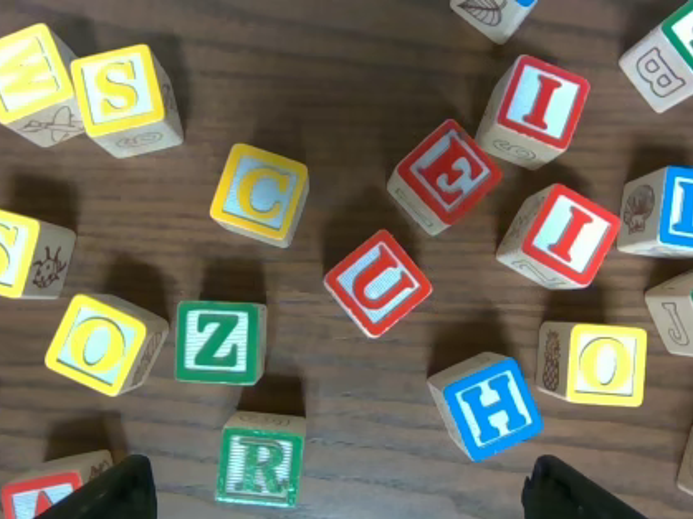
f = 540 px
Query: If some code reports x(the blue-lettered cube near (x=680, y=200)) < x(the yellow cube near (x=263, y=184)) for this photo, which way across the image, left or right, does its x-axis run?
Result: left
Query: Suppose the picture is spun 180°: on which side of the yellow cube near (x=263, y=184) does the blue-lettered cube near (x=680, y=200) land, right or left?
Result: left
